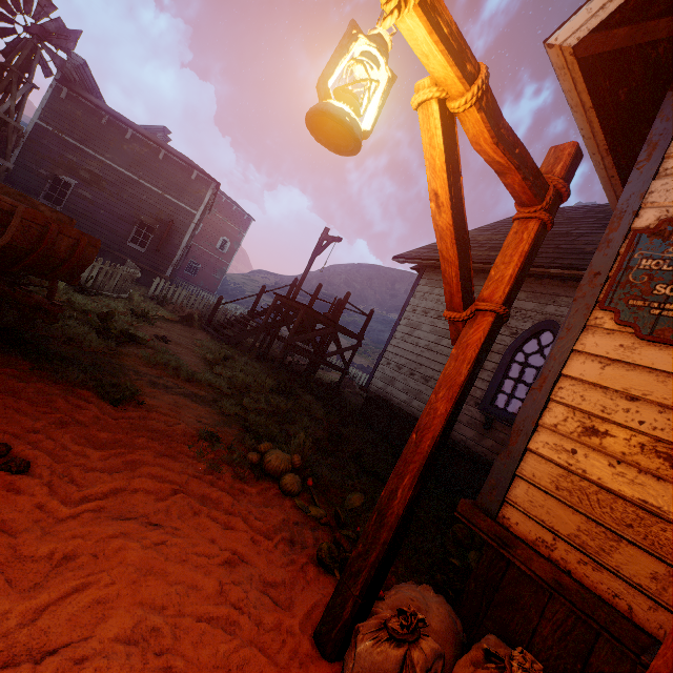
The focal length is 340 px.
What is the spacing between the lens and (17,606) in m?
1.45

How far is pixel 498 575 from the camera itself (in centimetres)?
254

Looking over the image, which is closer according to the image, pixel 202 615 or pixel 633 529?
pixel 202 615

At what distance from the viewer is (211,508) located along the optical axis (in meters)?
2.78

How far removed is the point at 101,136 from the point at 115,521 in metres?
21.4

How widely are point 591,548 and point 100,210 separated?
22.2 meters

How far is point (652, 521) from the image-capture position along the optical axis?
2000 mm

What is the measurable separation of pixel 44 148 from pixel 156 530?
853 inches

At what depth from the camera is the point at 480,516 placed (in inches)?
102

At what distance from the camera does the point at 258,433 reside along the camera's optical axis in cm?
478

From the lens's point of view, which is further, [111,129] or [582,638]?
[111,129]

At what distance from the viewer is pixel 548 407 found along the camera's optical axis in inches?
103

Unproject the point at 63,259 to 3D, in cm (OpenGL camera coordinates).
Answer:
(-294, 83, -362)

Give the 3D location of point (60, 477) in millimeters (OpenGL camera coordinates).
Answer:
(-1887, -967, -2301)

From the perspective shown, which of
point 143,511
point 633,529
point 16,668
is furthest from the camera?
point 143,511

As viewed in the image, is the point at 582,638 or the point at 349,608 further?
the point at 582,638

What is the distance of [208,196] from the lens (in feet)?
63.6

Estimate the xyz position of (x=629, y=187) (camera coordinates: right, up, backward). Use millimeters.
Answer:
(2414, 1226, -2773)

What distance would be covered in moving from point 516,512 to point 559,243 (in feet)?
25.2

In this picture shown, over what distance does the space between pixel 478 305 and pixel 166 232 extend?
789 inches

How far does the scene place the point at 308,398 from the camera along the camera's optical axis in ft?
28.3

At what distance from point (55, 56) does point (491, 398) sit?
19561 mm

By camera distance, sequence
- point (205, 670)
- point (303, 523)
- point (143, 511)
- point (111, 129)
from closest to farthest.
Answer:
point (205, 670)
point (143, 511)
point (303, 523)
point (111, 129)
